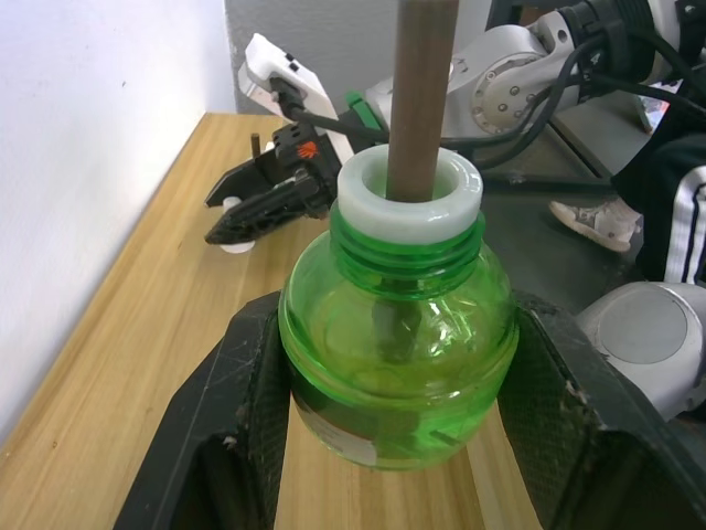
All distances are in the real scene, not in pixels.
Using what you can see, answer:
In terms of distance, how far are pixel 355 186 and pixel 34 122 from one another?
0.27 metres

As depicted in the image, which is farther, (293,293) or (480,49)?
(480,49)

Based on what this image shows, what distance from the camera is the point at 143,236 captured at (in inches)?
13.82

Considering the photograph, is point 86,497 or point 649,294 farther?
point 649,294

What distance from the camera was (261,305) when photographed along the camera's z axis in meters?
0.08

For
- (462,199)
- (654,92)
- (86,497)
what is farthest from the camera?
(654,92)

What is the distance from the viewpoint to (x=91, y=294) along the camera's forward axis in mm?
307

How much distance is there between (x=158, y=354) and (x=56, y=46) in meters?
0.20

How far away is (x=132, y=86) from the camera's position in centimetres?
36.0

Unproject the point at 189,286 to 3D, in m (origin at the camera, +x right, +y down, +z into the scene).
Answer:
(-0.117, 0.016, 0.309)

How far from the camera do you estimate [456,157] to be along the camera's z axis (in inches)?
2.73

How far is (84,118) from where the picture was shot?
29.4 cm

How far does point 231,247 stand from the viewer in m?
0.33

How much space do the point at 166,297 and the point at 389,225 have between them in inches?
10.93

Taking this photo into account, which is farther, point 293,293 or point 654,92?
point 654,92

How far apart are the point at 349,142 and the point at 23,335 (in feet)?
0.71

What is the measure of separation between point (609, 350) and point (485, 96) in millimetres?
208

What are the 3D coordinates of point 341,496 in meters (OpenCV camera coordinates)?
(-0.006, 0.114, 0.212)

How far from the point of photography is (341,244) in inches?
2.62

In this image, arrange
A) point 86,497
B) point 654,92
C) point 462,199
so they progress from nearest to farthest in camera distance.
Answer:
point 462,199
point 86,497
point 654,92

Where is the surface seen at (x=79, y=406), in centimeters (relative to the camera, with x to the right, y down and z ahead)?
(-15.0, 7.8, 23.6)

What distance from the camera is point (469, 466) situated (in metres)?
0.23
